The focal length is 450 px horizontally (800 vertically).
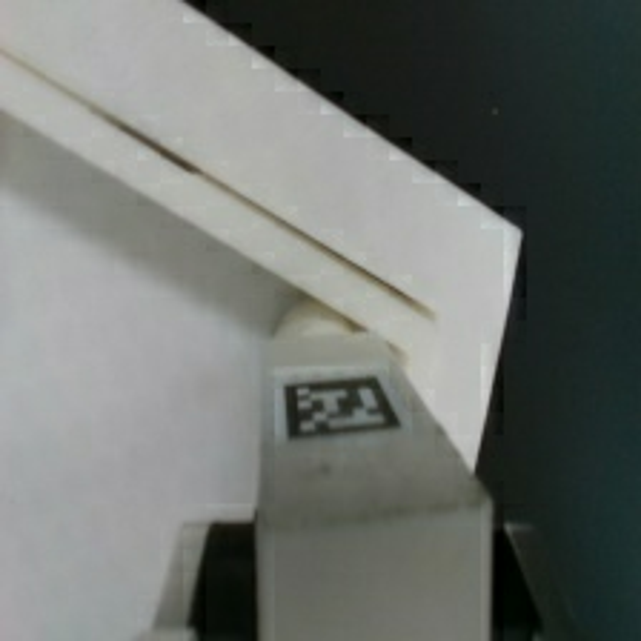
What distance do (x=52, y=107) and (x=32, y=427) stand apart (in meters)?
0.062

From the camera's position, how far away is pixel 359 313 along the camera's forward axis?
12.3 cm

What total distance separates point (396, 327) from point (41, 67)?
9.5 centimetres

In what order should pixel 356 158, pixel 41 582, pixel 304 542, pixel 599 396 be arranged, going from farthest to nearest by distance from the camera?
pixel 599 396 → pixel 41 582 → pixel 356 158 → pixel 304 542

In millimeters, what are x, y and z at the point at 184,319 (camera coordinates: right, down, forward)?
(-44, 1, 142)

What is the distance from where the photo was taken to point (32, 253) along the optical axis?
0.134 m

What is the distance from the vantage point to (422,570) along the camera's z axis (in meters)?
0.062

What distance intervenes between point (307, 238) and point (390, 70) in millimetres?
50

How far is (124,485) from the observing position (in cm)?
14.5

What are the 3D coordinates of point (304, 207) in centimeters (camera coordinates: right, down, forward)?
(-0.5, -1.6, 11.8)

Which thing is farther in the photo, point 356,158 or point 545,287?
point 545,287

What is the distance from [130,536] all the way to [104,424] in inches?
0.88

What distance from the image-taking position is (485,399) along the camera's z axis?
0.131 m

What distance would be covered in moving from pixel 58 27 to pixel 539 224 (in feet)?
0.486

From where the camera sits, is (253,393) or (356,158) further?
(253,393)

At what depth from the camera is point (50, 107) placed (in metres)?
0.107

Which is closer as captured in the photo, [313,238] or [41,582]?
[313,238]

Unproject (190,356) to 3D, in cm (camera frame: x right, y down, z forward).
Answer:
(-4.3, 0.7, 14.4)

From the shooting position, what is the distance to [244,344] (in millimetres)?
146

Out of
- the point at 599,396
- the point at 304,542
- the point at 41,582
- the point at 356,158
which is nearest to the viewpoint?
the point at 304,542

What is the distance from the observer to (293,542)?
61 mm

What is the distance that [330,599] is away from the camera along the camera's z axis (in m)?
0.061
